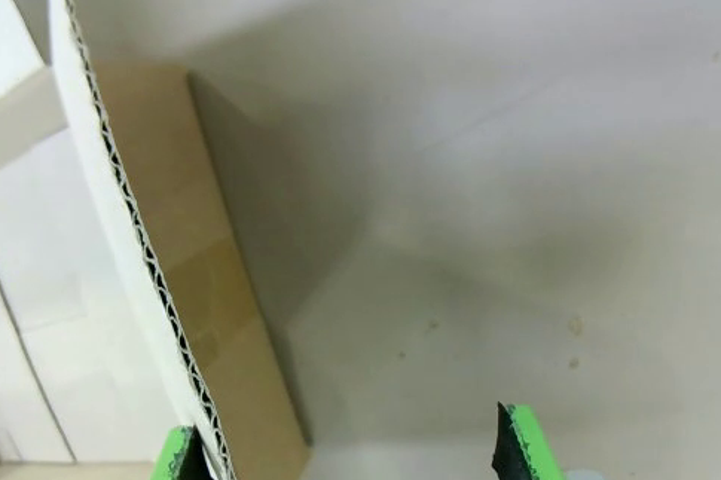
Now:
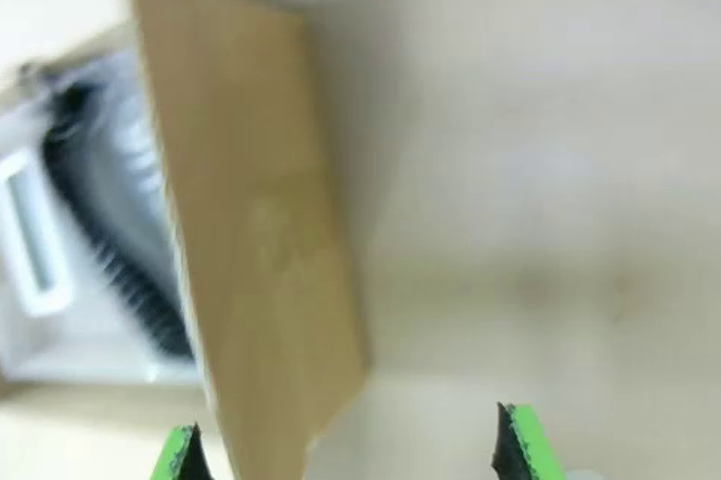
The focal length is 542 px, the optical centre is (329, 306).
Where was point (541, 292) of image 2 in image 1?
[485, 347]
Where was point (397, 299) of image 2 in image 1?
[328, 369]
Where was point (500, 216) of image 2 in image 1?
[430, 271]
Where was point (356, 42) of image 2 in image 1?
[244, 88]
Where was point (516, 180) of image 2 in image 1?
[445, 229]
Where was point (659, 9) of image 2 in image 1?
[597, 11]
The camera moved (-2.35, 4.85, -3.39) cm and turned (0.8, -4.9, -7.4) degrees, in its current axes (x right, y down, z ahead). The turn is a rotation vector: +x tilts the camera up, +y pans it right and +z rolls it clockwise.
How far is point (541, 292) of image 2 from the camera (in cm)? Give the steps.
Match in image 1: (485, 347)
Lens distortion: too large to triangulate
Estimated depth ≈ 32.0 cm
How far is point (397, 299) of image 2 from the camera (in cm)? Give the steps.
Match in image 1: (328, 369)
Lens distortion: small
Corrected for the turn = (328, 369) rotated by (-0.8, 4.9, 7.4) degrees = (366, 379)
Shift in y = 379 − 299 = 80 px
Pixels from centre = 379 − 306 = 73 px
Depth = (focal length × move down − pixels from centre × move ahead) / shift = (542 × 4.85 − 73 × (-3.39)) / 80 = (2628.7 − (-247.47)) / 80 = 2876.17 / 80 = 36.0 cm
